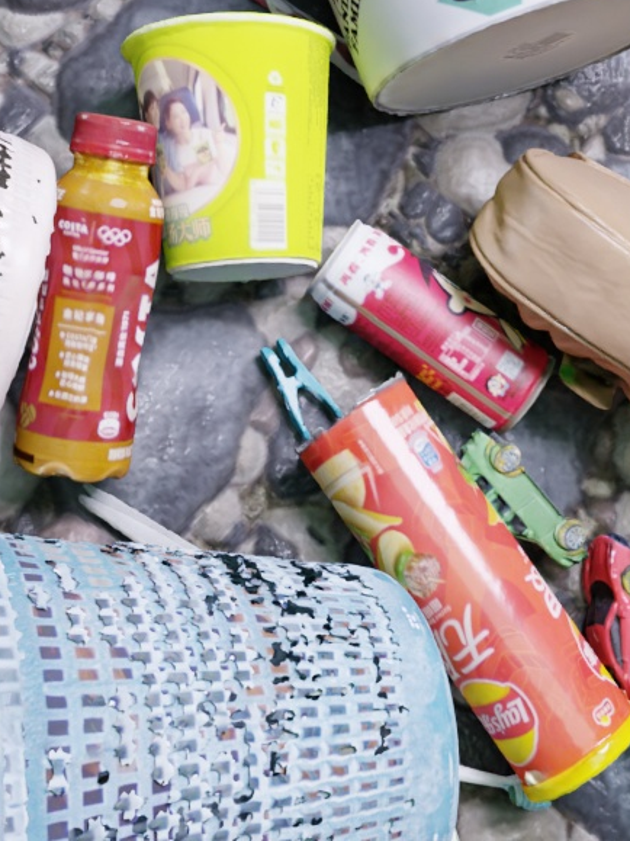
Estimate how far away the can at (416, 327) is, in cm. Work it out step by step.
Edges: (331, 255), (533, 404)
Physical size ≈ 13.7 cm
Size in pixels = √((533 − 331)² + (404 − 255)²) = 251 px
Focal length ≈ 1330 px
Depth = focal length × physical size ÷ size in pixels = 1330 × 13.7 ÷ 251 = 72.6 cm
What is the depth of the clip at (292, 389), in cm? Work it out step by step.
Edges: (275, 340), (334, 421)
Physical size ≈ 5.4 cm
Size in pixels = √((334 − 275)² + (421 − 340)²) = 100 px
Depth = focal length × physical size ÷ size in pixels = 1330 × 5.4 ÷ 100 = 71.8 cm
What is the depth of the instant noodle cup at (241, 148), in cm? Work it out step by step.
Edges: (227, 12), (229, 282)
Physical size ≈ 14.1 cm
Size in pixels = √((229 − 227)² + (282 − 12)²) = 270 px
Depth = focal length × physical size ÷ size in pixels = 1330 × 14.1 ÷ 270 = 69.5 cm
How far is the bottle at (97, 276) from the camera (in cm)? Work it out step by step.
Edges: (121, 118), (67, 479)
Physical size ≈ 17.9 cm
Size in pixels = √((121 − 67)² + (479 − 118)²) = 365 px
Depth = focal length × physical size ÷ size in pixels = 1330 × 17.9 ÷ 365 = 65.2 cm
